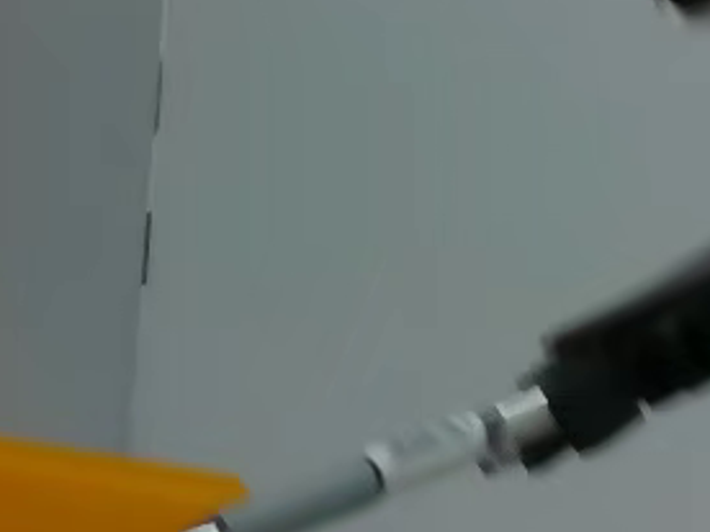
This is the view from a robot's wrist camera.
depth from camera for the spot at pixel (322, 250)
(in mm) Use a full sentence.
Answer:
The spot at pixel (322, 250) is at a depth of 888 mm.
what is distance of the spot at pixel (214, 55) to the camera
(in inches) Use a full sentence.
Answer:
The camera is separated from the spot at pixel (214, 55) by 35.6 in.
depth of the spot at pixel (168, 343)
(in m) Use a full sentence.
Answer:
The spot at pixel (168, 343) lies at roughly 0.919 m from the camera.
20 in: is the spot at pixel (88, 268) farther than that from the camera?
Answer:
yes
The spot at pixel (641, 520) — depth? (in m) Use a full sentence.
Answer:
The distance from the camera to the spot at pixel (641, 520) is 0.829 m.
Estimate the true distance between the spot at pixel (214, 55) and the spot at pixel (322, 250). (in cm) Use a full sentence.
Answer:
A straight line from the spot at pixel (214, 55) to the spot at pixel (322, 250) would be 13.2 cm long.
